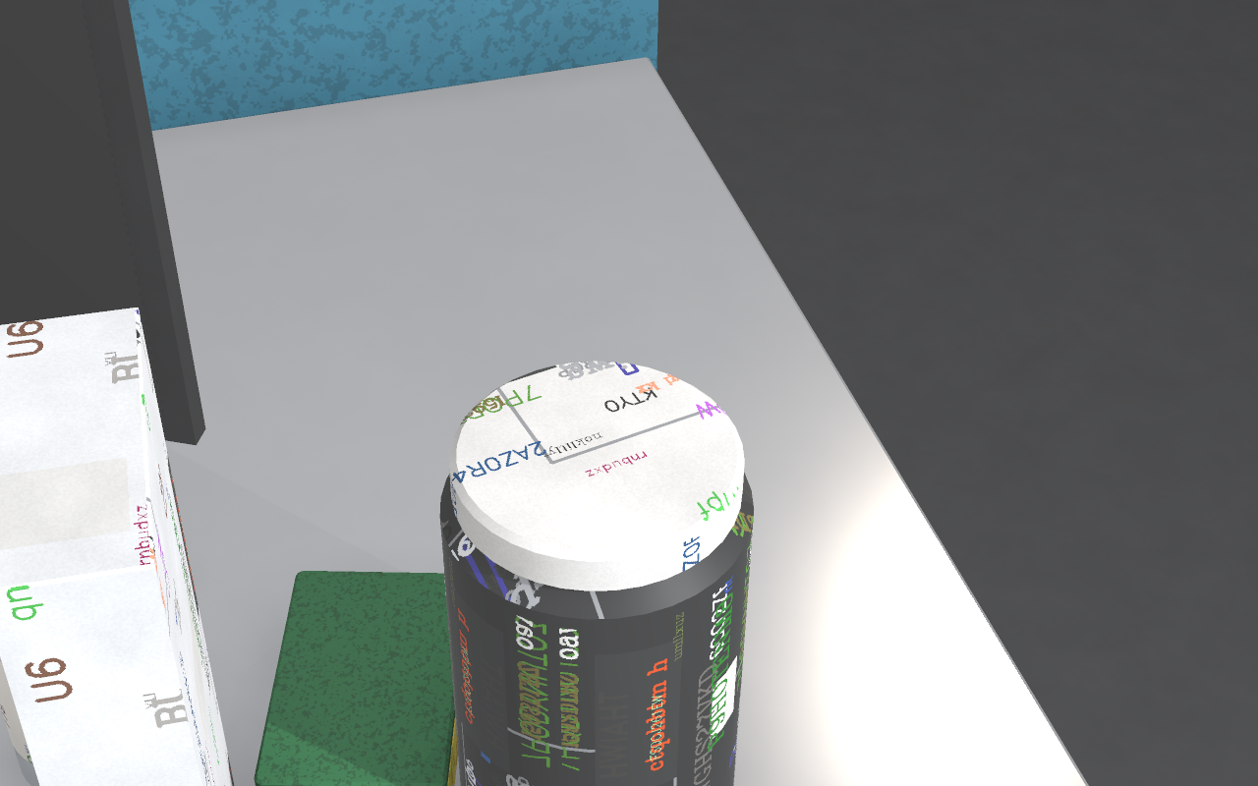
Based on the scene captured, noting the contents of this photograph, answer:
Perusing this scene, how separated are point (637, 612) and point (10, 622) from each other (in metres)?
0.16

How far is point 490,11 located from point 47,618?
58.6 cm

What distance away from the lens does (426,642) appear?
2.073 ft

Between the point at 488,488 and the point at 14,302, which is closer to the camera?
the point at 488,488

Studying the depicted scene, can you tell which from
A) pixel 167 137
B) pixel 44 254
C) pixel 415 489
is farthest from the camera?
pixel 167 137

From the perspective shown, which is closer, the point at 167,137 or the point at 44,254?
the point at 44,254

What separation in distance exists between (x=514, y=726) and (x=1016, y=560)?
4.957 feet

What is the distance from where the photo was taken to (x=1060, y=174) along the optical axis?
99.49 inches

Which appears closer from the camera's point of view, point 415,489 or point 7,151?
point 7,151

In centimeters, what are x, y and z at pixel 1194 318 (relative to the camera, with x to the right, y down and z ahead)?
(68.5, -9.0, 229.2)

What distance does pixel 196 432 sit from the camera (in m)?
0.60

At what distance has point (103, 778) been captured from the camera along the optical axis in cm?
45.7

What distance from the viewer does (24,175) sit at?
1.772 feet

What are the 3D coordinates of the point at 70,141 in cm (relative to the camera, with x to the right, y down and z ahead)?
(-15.6, -7.0, 52.9)

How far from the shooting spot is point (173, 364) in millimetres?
577

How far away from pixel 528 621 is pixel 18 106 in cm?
20.1

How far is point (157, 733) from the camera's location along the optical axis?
17.76 inches

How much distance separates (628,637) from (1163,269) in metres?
1.99

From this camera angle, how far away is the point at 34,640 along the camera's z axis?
0.42m

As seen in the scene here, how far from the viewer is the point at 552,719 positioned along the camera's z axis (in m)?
0.53

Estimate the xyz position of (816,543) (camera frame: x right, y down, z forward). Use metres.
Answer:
(0.070, 0.056, 0.706)

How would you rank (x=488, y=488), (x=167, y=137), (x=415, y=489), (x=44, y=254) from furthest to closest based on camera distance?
(x=167, y=137) → (x=415, y=489) → (x=44, y=254) → (x=488, y=488)

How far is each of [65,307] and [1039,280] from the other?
190.6 centimetres
